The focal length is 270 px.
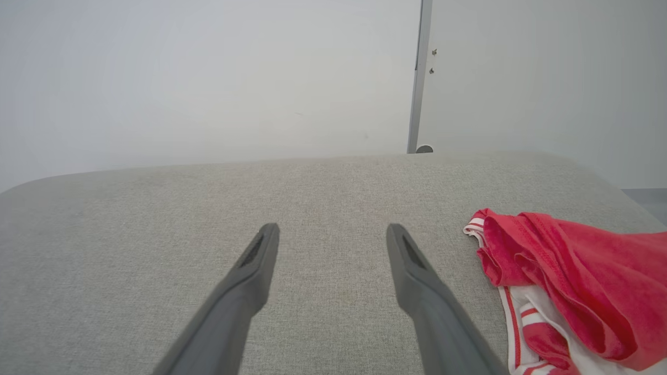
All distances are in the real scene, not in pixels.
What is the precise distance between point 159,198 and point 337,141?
394mm

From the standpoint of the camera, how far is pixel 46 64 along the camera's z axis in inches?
22.51

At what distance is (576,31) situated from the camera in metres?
0.558

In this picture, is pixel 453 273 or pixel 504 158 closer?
pixel 453 273

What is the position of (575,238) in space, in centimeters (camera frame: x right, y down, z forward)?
(20.3, 4.3, 22.6)

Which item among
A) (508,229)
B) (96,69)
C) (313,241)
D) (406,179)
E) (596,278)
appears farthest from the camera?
(96,69)

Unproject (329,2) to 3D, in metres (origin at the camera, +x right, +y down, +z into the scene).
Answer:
(-0.006, -0.342, 0.496)

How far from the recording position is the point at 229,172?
43.6 centimetres

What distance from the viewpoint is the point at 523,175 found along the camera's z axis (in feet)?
1.255

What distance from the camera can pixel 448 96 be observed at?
2.133 feet

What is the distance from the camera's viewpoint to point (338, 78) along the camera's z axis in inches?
22.50

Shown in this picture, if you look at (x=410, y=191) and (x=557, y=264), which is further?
(x=410, y=191)

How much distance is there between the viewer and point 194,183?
0.409 metres

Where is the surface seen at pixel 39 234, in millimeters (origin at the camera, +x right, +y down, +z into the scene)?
(-388, 63, 340)

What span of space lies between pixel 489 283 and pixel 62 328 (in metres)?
0.383

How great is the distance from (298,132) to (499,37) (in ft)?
1.588

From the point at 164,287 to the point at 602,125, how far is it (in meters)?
0.965

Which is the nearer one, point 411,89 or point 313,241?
point 313,241

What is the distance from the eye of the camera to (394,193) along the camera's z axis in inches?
13.90

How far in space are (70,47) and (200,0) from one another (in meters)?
0.324

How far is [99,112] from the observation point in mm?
632

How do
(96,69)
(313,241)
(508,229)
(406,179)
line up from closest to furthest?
(508,229) < (313,241) < (406,179) < (96,69)

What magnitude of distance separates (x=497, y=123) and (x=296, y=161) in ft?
1.758
